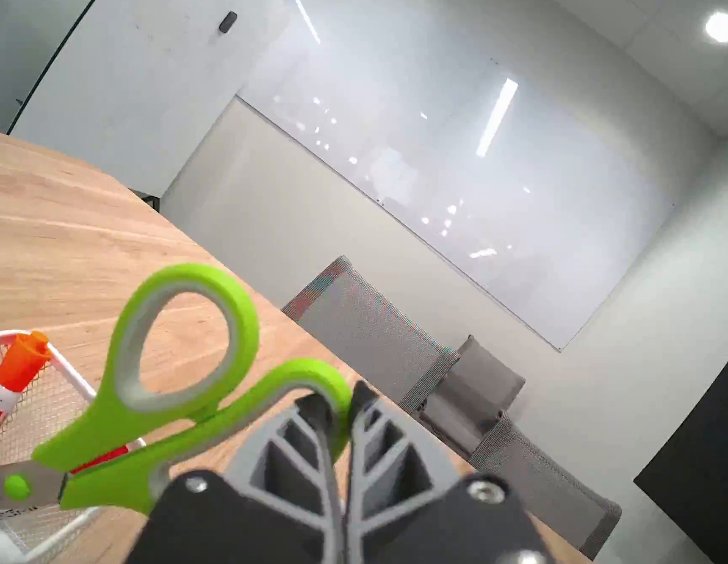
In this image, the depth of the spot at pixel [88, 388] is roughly 0.2 m.
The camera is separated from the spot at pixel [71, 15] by 1.6 m.
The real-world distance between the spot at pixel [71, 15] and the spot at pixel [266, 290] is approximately 1.9 m.
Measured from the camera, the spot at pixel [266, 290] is 2.8 m away.
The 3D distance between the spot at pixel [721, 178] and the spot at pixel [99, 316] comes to 2.9 m.
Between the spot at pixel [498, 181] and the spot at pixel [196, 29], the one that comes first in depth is the spot at pixel [196, 29].
